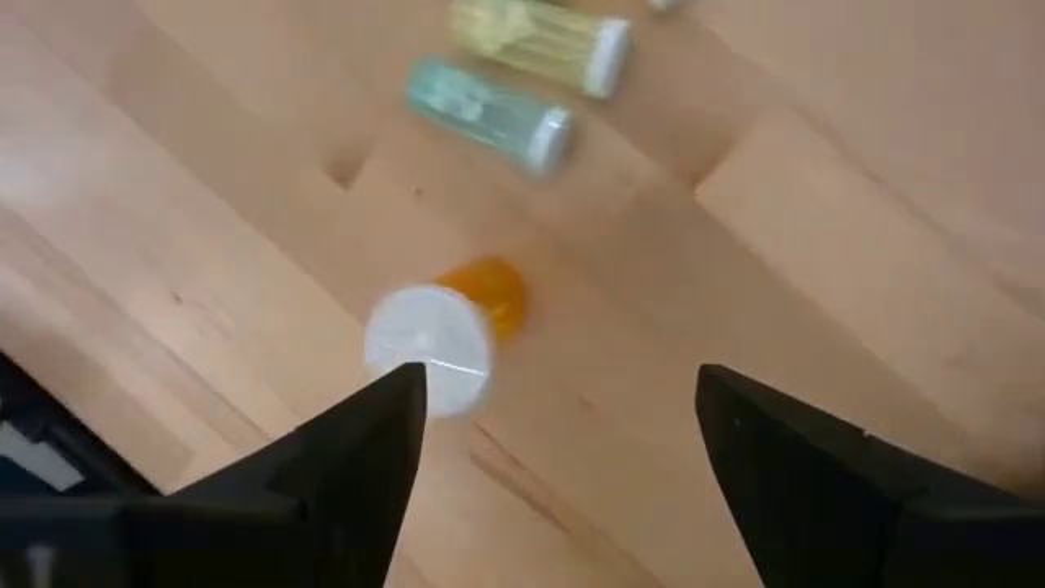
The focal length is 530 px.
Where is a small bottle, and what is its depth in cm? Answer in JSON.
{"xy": [498, 115], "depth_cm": 19.0}
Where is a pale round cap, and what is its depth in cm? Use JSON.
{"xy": [546, 146], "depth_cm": 18.3}
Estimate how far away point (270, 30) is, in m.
0.222
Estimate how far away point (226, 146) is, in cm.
24.1
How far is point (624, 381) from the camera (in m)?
0.218
